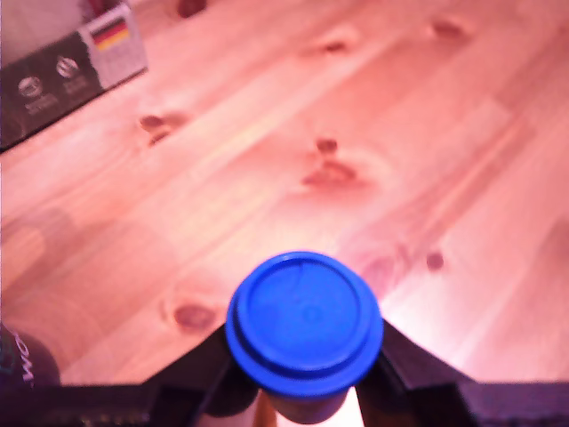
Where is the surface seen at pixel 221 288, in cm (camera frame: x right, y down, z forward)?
(-3.6, 4.5, 24.0)

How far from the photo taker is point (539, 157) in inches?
12.04

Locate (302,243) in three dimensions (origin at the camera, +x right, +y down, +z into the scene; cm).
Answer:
(1.2, 1.9, 25.8)

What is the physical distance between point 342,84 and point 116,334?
249 mm

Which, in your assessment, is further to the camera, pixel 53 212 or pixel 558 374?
pixel 53 212

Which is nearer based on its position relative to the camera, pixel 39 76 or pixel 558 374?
pixel 558 374

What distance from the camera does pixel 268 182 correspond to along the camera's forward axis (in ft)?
0.920

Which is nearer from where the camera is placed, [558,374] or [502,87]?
[558,374]

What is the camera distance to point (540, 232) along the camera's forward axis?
0.893ft

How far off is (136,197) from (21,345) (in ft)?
0.403

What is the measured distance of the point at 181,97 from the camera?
1.041 feet

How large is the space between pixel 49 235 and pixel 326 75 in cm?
23.9

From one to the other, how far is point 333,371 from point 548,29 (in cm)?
44.9

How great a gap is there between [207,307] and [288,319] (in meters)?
0.160

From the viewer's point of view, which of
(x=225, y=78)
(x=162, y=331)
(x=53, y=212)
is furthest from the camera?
(x=225, y=78)

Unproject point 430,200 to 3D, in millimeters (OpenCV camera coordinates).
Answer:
(102, -9, 280)

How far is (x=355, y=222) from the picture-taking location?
26.8 centimetres

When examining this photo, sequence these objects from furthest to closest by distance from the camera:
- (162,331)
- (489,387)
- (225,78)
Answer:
(225,78) → (162,331) → (489,387)

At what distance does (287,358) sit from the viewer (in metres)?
0.075

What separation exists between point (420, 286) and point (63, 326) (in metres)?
0.206

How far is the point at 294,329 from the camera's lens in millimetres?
82

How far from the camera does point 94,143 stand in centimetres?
28.9

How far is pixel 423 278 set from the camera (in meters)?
0.250
